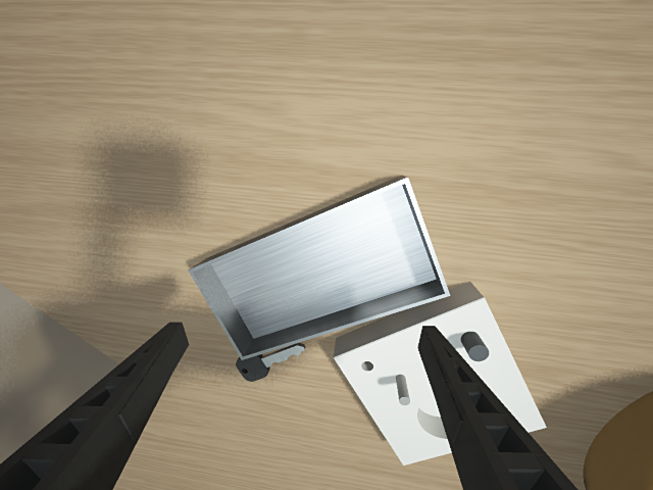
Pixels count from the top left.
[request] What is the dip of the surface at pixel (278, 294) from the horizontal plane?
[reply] 0°
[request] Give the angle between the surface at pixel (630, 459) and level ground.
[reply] 83°
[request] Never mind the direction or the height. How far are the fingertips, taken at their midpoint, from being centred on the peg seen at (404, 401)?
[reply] 0.067 m
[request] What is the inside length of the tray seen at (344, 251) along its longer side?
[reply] 0.115 m
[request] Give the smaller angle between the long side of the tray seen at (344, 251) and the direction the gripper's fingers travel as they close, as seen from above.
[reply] 24°
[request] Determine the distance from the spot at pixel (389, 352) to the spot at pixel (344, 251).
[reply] 0.058 m
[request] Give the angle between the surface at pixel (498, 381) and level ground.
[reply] 0°
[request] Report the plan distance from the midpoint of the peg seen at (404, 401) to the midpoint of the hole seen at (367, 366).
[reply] 0.019 m
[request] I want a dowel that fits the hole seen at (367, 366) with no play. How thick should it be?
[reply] 0.007 m
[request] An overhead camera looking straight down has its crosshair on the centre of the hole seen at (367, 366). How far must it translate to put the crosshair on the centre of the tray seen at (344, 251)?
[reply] 0.057 m
